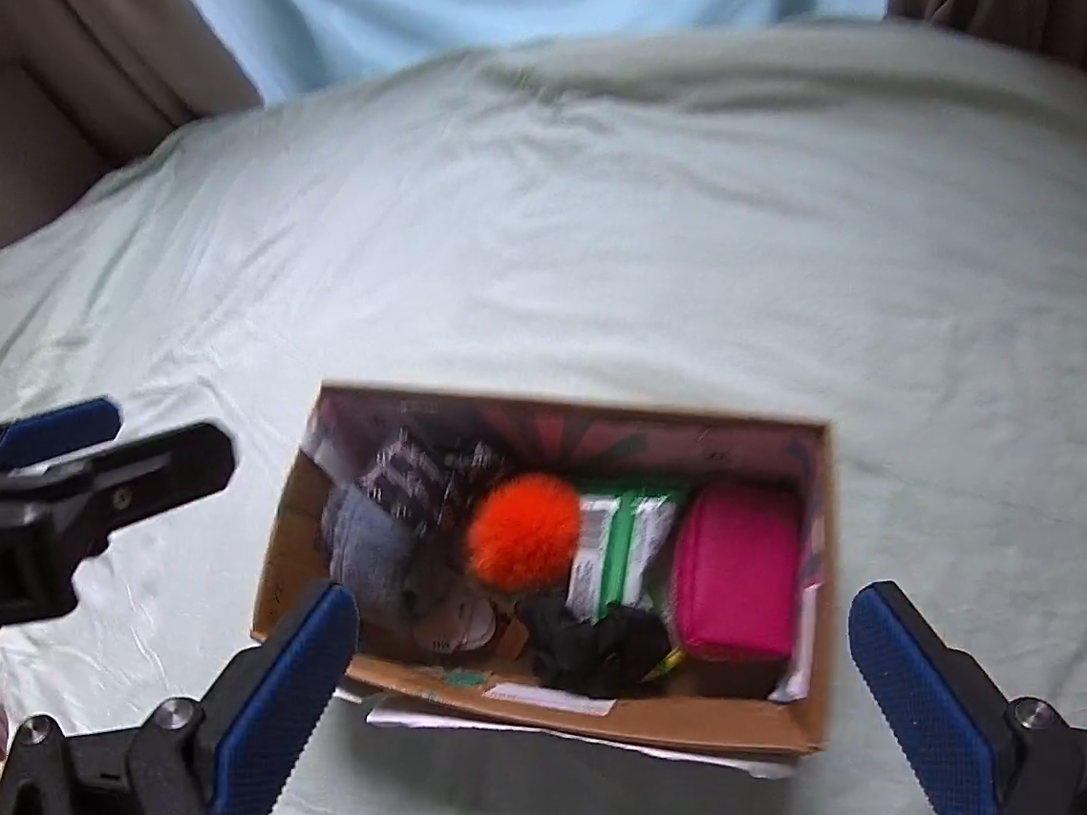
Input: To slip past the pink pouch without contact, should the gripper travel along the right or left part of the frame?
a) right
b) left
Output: b
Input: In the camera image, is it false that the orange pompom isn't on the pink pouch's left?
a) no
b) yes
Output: b
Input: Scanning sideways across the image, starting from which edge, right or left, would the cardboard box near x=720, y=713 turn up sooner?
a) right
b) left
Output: a
